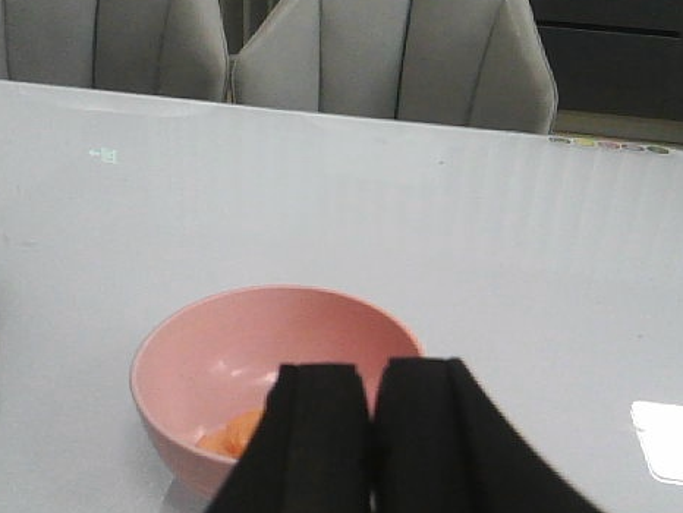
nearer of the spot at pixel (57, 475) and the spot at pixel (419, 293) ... The spot at pixel (57, 475)
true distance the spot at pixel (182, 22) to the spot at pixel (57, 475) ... 0.852 m
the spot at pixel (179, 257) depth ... 0.543 m
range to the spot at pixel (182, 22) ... 1.068 m
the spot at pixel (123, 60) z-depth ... 1.136 m
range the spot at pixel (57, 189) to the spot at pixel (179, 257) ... 0.167 m
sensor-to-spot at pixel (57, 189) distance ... 0.635 m
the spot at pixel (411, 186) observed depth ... 0.684 m
